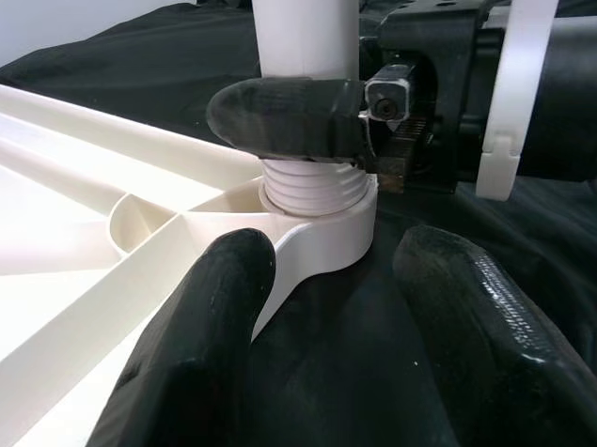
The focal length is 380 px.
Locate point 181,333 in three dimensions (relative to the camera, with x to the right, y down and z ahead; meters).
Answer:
(-0.019, 0.018, 0.061)

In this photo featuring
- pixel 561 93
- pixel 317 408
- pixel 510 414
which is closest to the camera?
pixel 510 414

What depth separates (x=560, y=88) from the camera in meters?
0.09

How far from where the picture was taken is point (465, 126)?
10.3 cm

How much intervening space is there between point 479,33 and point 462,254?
0.192 feet

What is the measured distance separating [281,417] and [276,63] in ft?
0.37

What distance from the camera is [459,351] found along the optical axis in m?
0.07

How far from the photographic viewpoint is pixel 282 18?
10.5cm

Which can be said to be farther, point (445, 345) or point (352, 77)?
point (352, 77)

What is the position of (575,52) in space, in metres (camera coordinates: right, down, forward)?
(0.066, -0.041, 0.090)

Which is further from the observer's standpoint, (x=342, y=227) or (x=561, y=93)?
(x=342, y=227)

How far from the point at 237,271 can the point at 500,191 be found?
7.5 centimetres

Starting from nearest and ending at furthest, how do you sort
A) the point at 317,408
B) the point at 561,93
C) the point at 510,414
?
the point at 510,414
the point at 561,93
the point at 317,408

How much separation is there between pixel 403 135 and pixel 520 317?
0.06 meters

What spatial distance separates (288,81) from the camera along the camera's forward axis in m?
0.11

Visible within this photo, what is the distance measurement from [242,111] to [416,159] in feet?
0.17

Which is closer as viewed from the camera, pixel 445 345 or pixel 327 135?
pixel 445 345

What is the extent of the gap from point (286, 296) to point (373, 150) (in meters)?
0.08

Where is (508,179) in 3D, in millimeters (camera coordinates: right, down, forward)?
(55, -12, 101)

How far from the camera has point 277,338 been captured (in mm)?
154

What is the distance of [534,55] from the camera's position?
90 mm

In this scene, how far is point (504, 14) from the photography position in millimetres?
99

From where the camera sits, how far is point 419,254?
8.6 cm
